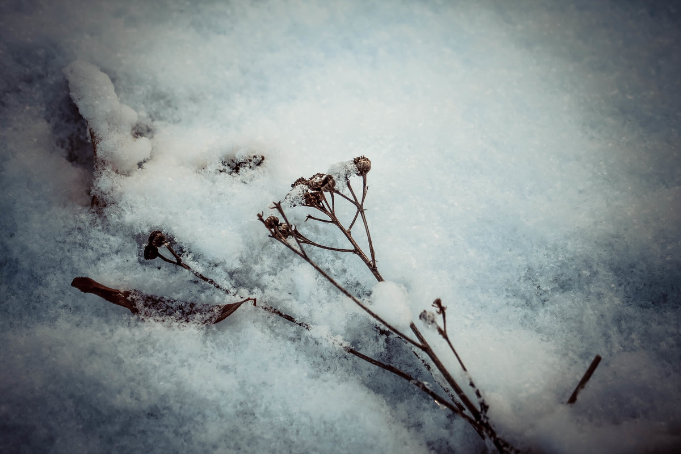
Estimate the physical length of the slender dark stem at (x=337, y=284) from the picture. No need to be exact.
Answer: 0.09 m
Depth of the slender dark stem at (x=337, y=284) from the viewer? No need to be exact.
Answer: 0.16 m
